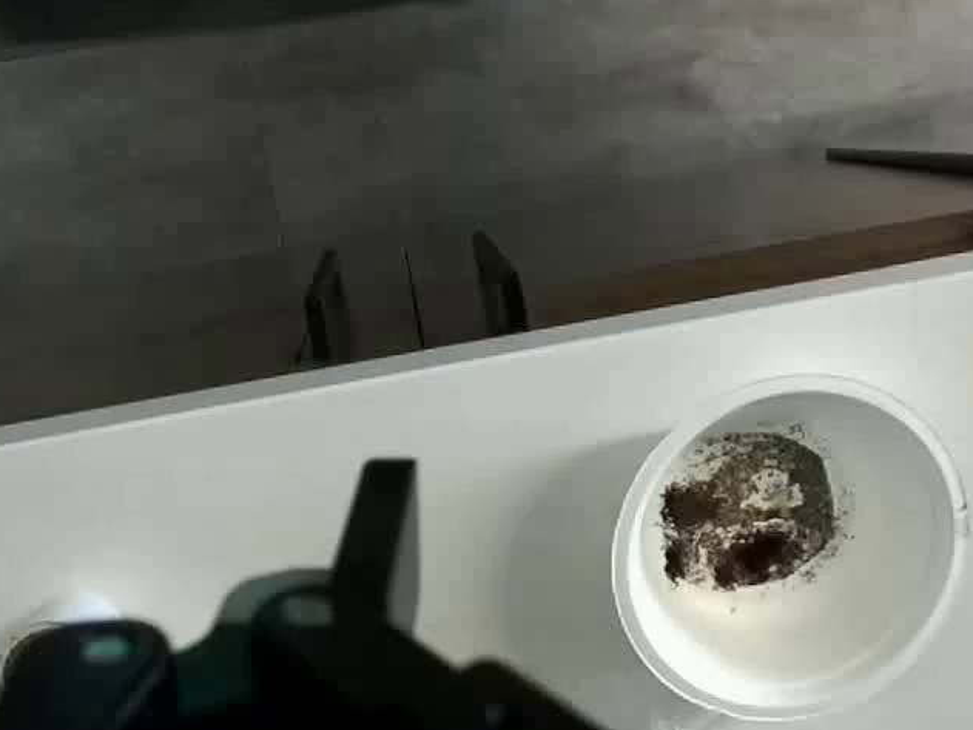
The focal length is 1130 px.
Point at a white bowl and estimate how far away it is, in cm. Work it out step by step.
Position in the image: (788, 647)
Endpoints: (708, 707), (869, 385)
Size in pixels = √((869 - 708)² + (707 - 385)²) = 360 px
Physical size ≈ 15.2 cm
Depth = focal length · physical size / size in pixels = 1130 · 15.2 / 360 = 47.7 cm
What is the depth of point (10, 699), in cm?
10.1
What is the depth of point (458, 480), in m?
0.507
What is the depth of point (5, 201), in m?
1.298
